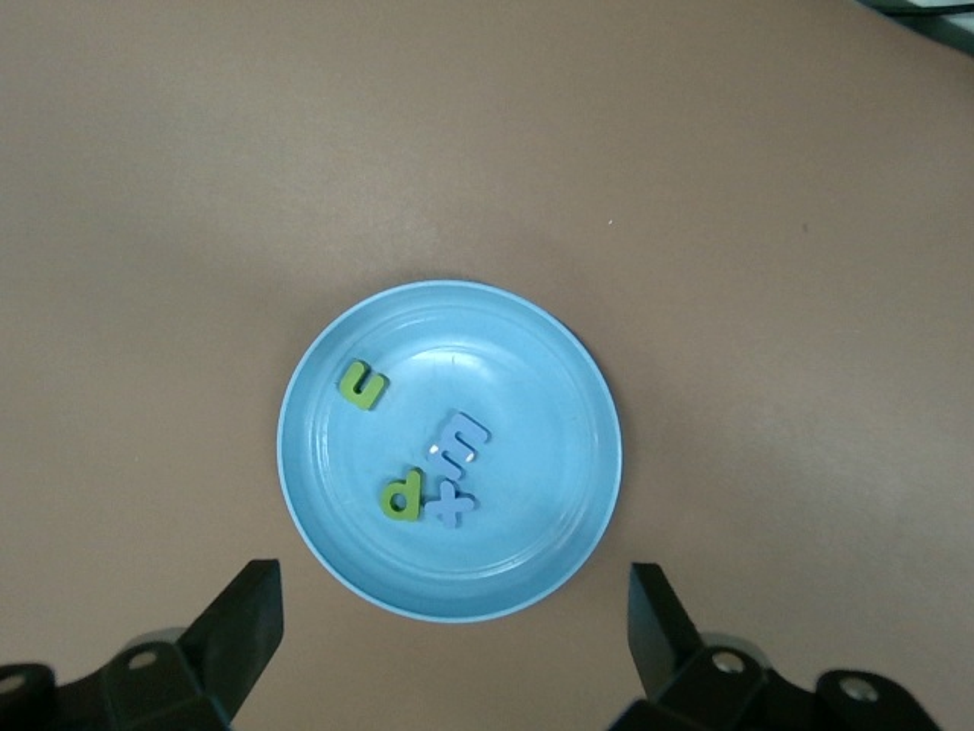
(1) need to line the fingers up with the blue plate at (451, 451), which way, left or right?
Solution: left
(2) how much further does the gripper need to advance to be level with the blue plate at (451, 451)
I need it in cm. Just the number.
Solution: 18.9
